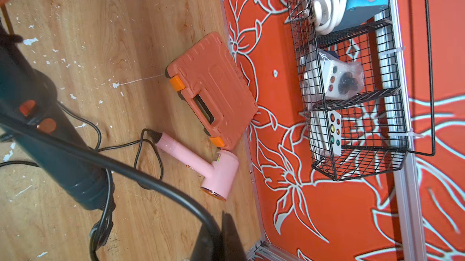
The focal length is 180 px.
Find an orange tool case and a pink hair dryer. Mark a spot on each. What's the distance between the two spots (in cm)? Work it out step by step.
Orange tool case: at (208, 80), depth: about 48.1 cm
Pink hair dryer: at (219, 172), depth: about 48.5 cm
Difference across the image: about 22.6 cm
Depth difference = 48.5 - 48.1 = 0.4 cm
Straight-line distance = sqrt(difference across the image^2 + depth difference^2) = sqrt(22.6^2 + 0.4^2) = 22.6 cm
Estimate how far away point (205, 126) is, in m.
0.495
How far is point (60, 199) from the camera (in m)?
0.325
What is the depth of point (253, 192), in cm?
64.8
